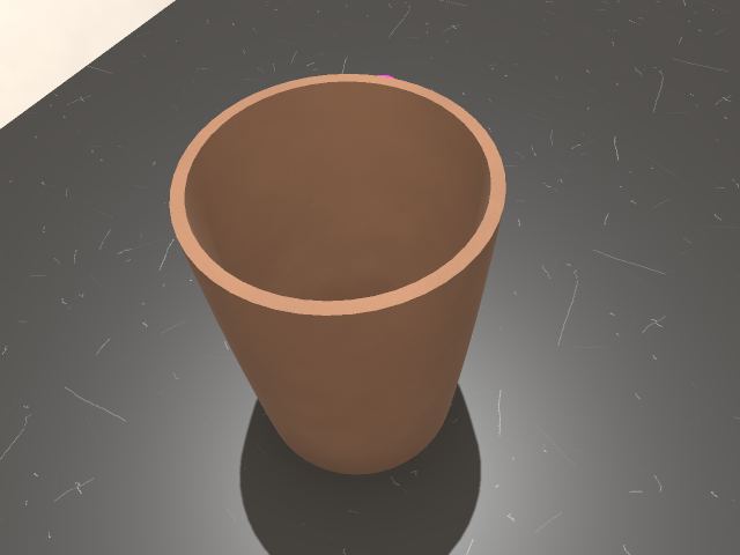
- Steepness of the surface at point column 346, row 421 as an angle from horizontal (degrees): 89
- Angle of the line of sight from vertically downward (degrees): 36
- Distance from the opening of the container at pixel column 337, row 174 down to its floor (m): 0.16
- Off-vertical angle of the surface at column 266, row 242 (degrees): 1
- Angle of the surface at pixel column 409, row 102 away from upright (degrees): 0
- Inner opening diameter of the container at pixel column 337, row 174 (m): 0.11
